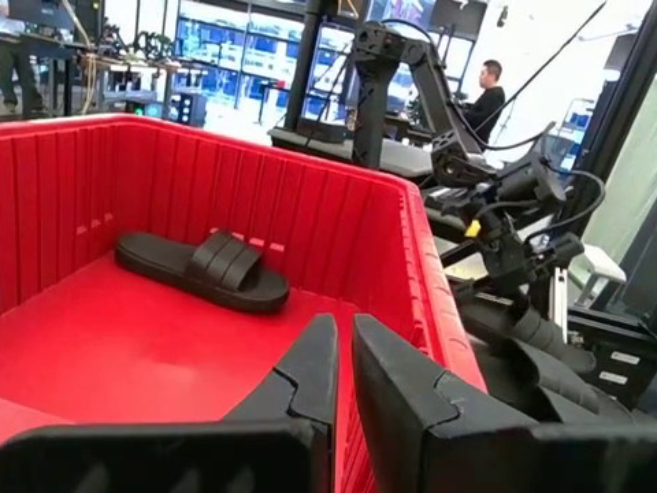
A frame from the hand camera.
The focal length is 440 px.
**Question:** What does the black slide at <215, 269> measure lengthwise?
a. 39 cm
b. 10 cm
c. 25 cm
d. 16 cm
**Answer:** c. 25 cm

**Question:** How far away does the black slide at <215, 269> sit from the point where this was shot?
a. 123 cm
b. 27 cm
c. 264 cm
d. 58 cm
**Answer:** d. 58 cm

